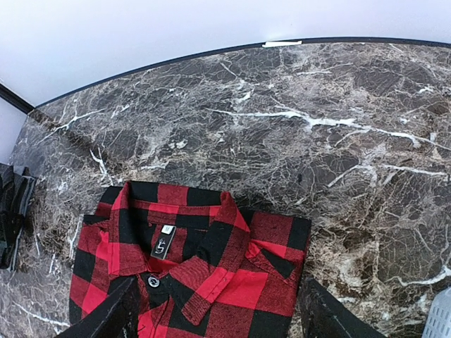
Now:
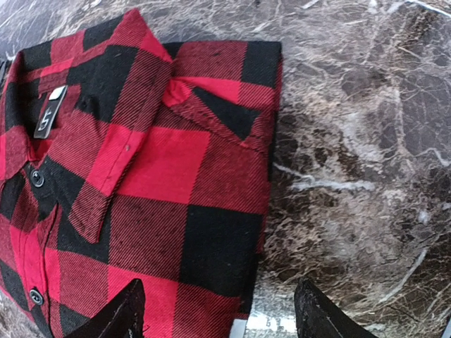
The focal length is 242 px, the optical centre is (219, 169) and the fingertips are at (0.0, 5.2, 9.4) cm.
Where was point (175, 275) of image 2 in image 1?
out of view
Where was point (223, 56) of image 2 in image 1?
[278, 230]
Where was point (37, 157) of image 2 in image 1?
[154, 269]
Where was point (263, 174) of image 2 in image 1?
[293, 298]
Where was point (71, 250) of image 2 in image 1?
[177, 327]
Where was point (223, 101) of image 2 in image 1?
[276, 257]
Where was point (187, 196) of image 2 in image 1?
[254, 305]
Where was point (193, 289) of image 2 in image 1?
out of view
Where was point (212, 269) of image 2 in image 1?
out of view
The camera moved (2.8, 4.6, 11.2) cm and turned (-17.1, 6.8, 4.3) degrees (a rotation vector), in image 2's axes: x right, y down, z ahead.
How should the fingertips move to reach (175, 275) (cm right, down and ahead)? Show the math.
Match in image 1: out of view, so can't triangulate
Depth ≈ 10.3 cm
Right of the camera ≈ -2.0 cm
Down from the camera ≈ 4.9 cm
From the fingertips = (right, down, depth) − fingertips = (-2.0, 4.9, 10.3) − (0.0, 5.2, 9.4) = (-2.0, -0.3, 0.9) cm
Is that point where the fingertips would close? maybe
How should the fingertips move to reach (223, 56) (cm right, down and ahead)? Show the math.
Match in image 1: (278, 230)
Lens distortion: too large to triangulate
Depth ≈ 11.8 cm
Right of the camera ≈ 0.2 cm
Down from the camera ≈ -5.9 cm
From the fingertips = (right, down, depth) − fingertips = (0.2, -5.9, 11.8) − (0.0, 5.2, 9.4) = (0.2, -11.1, 2.4) cm
Is that point where the fingertips would close? no
